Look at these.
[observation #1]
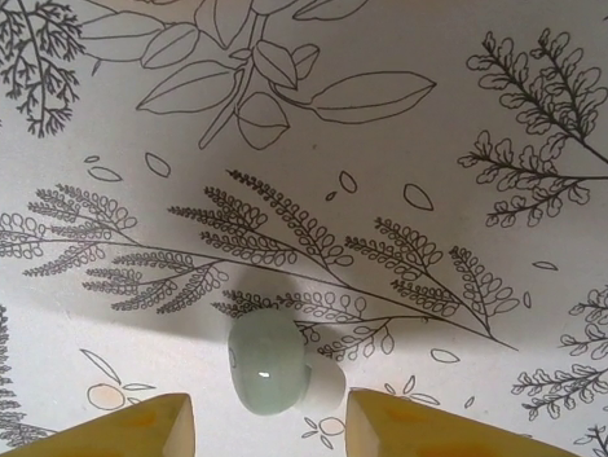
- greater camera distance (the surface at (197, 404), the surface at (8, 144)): The surface at (197, 404).
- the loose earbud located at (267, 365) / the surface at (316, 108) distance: 49 mm.
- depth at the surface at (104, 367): 109 mm.
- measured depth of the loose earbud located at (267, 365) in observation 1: 98 mm.
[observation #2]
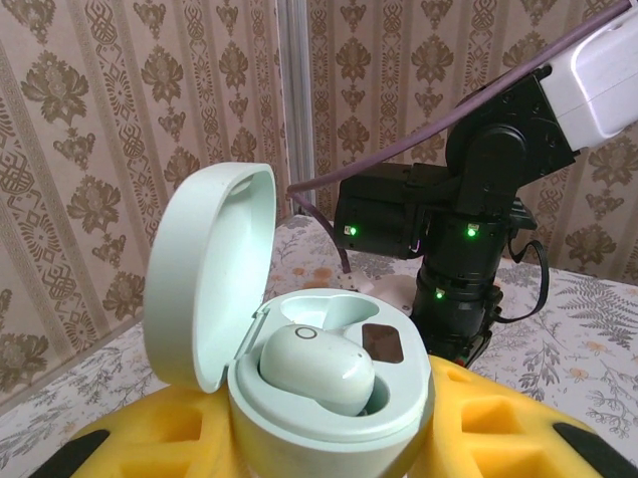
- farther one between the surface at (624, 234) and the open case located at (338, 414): The surface at (624, 234).
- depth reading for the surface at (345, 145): 773 mm.
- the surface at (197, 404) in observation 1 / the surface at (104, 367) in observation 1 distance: 23 mm.
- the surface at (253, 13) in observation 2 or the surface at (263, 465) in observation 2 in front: The surface at (263, 465) in observation 2.
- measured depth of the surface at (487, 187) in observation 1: 94 mm.
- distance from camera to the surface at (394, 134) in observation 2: 710 mm.
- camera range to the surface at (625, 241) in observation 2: 588 mm.
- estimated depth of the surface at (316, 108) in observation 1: 87 mm.
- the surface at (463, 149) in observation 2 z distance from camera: 242 mm.
